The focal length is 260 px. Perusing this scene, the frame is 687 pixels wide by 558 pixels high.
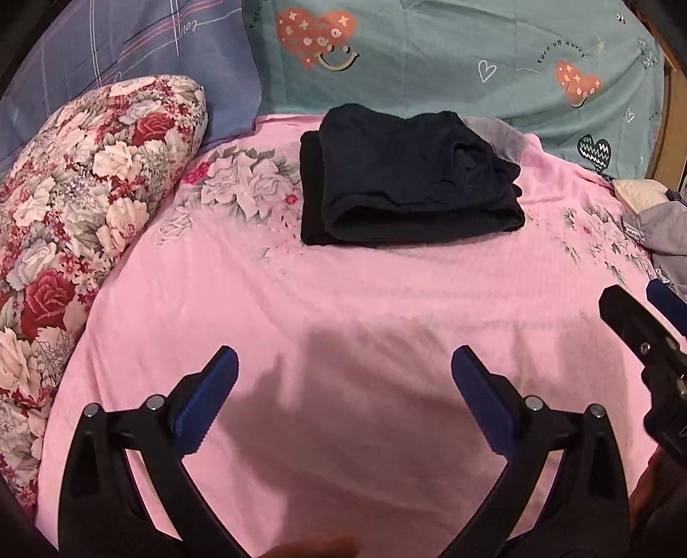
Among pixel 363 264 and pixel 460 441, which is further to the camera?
pixel 363 264

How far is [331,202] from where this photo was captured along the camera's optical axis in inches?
8.39

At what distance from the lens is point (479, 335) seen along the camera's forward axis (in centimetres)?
18.9

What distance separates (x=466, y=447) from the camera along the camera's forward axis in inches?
5.22

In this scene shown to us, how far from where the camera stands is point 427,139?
24.3 centimetres

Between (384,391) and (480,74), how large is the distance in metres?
0.553

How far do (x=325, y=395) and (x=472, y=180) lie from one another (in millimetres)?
219

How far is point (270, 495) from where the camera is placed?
11.3cm

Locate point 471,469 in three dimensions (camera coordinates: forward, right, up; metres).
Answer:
(0.121, 0.083, -0.126)

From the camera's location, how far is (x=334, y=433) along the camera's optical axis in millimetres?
146

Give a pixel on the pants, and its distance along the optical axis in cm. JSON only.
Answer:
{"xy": [404, 180], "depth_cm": 21.7}

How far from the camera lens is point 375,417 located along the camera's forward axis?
0.152 meters

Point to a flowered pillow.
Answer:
(90, 206)

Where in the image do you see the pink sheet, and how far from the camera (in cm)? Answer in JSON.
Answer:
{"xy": [344, 301], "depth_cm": 21.2}

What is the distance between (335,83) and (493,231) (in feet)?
1.312

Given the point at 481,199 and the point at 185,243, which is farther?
the point at 185,243

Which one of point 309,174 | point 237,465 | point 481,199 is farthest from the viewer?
point 309,174

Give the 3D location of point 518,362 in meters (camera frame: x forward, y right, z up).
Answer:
(0.170, 0.141, -0.071)

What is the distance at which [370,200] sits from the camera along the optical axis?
205 millimetres

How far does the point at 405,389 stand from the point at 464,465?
71mm
